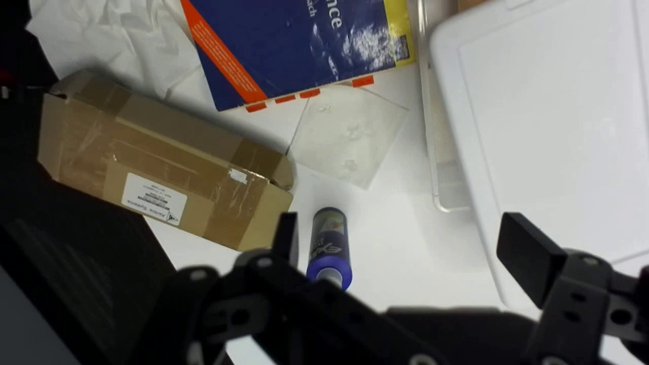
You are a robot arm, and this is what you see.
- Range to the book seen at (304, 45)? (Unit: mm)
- 418 millimetres
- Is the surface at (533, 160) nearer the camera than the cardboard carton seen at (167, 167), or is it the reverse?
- The surface at (533, 160)
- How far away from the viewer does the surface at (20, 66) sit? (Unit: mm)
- 1234 millimetres
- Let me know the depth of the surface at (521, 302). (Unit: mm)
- 442 millimetres
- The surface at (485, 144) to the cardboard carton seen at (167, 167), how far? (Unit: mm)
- 362 millimetres
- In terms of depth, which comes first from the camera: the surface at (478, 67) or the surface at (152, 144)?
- The surface at (478, 67)
